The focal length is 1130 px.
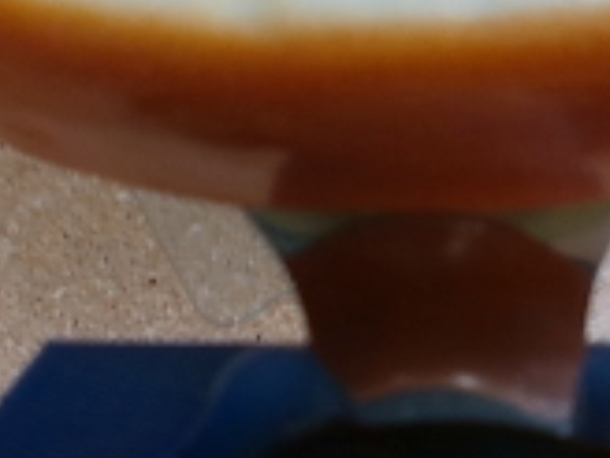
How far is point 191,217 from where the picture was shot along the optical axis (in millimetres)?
326

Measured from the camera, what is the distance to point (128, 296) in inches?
12.74

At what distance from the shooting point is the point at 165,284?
12.72 inches

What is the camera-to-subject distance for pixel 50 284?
326 millimetres

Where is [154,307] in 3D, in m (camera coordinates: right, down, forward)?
(-0.043, 0.022, 0.322)

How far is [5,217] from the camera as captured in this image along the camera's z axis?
0.331 meters

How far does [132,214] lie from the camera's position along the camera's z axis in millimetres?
328

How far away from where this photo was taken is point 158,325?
0.321 metres

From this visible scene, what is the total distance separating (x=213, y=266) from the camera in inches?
12.72

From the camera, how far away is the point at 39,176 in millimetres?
333
